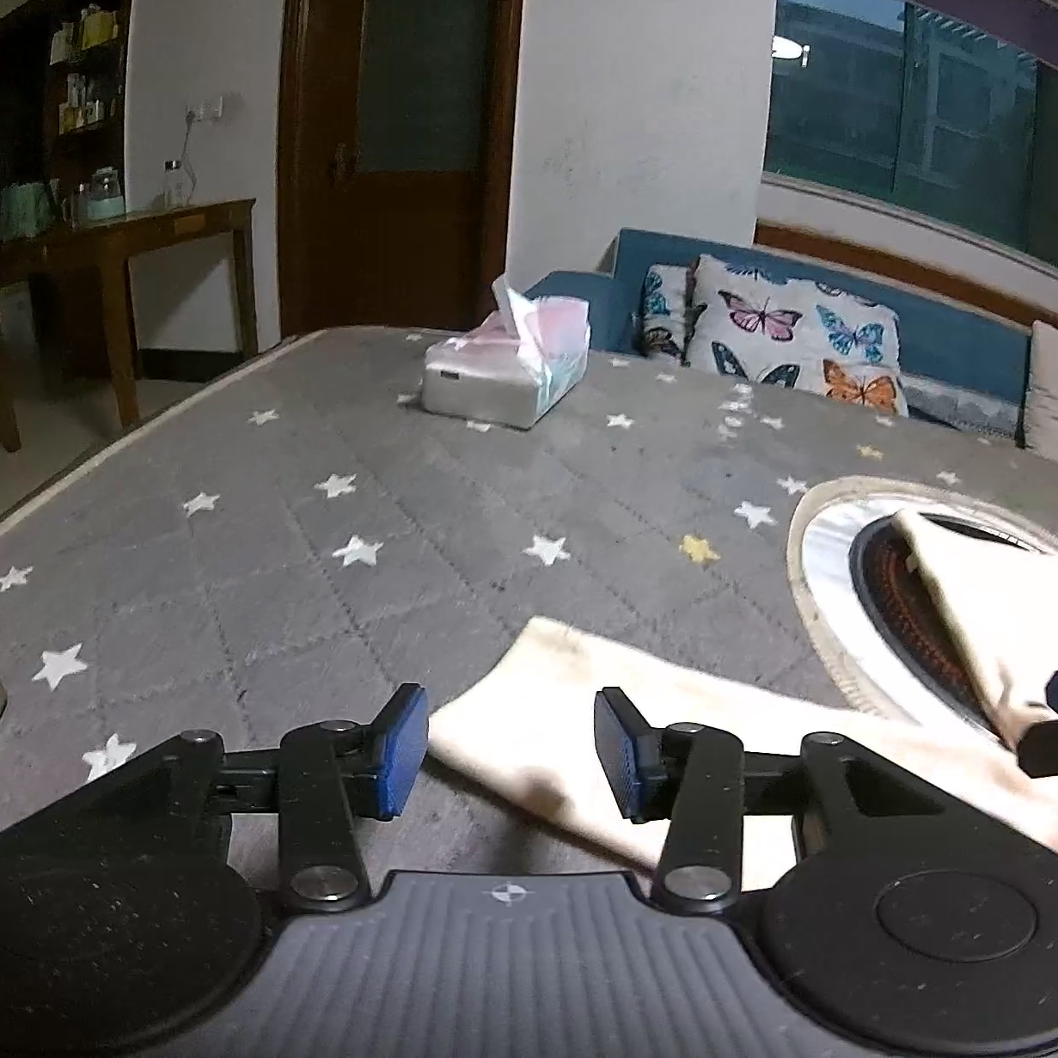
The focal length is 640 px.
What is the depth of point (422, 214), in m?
2.01
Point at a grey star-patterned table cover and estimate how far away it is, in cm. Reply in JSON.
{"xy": [336, 560], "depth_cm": 28.5}
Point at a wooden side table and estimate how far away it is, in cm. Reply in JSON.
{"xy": [113, 251], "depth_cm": 142.2}
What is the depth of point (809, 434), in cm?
47.3
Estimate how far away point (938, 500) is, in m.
0.40
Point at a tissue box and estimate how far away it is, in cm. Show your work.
Pixel: (504, 371)
Edge pixels: (493, 425), (519, 293)
Size in the image = √((519 − 493)² + (425 − 293)²) = 135 px
Actual size ≈ 9.3 cm
Depth = focal length × actual size / size in the image = 640 × 9.3 / 135 = 44.1 cm
